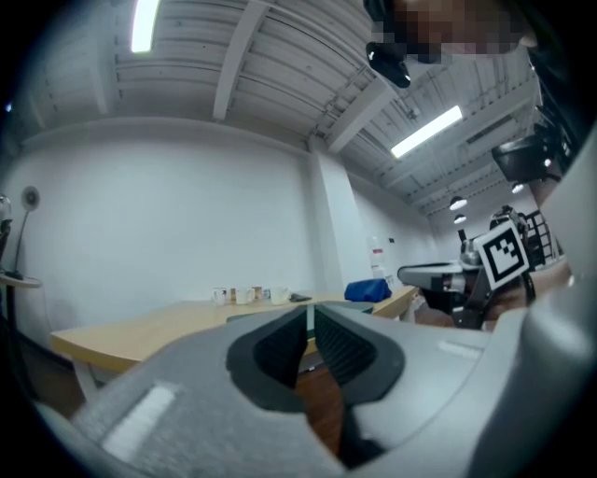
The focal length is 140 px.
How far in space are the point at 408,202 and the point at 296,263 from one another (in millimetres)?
4159

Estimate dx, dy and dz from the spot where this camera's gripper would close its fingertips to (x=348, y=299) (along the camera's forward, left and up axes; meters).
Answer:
(0.352, -0.152, -0.169)

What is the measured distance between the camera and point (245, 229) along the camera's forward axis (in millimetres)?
1183

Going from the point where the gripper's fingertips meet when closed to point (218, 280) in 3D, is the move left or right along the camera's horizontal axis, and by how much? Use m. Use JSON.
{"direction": "left", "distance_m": 0.658}

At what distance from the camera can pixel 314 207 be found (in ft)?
5.457

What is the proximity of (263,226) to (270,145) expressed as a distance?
1191mm

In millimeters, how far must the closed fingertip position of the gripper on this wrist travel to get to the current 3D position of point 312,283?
1295

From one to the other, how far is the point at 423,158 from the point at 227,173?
3.608 metres

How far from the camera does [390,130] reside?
1.802m

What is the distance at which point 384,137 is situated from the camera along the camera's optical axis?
6.438 ft

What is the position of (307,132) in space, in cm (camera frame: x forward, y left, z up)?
(189.6, -6.1, 164.6)

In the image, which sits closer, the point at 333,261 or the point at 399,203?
the point at 333,261

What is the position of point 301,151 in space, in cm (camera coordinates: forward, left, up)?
(182.1, 2.4, 122.0)

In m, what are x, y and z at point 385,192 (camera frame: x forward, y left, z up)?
(2.948, -1.939, 1.042)

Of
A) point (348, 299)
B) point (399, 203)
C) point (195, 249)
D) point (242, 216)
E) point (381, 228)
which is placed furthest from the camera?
point (399, 203)

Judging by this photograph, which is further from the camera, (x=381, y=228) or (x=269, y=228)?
(x=381, y=228)

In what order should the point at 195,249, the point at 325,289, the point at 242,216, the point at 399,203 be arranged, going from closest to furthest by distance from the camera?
the point at 195,249 → the point at 242,216 → the point at 325,289 → the point at 399,203

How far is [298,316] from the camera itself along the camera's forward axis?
0.096 meters

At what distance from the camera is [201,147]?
3.782 ft

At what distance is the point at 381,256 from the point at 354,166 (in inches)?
70.52

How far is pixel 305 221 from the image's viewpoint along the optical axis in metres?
1.530

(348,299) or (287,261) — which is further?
(287,261)

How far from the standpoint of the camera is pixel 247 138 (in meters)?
1.506

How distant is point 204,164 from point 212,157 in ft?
0.425

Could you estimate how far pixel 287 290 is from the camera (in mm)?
615

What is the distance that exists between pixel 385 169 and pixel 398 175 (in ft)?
1.149

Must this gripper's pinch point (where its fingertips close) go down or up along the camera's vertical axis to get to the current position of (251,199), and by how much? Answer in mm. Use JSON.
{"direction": "up", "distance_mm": 420}
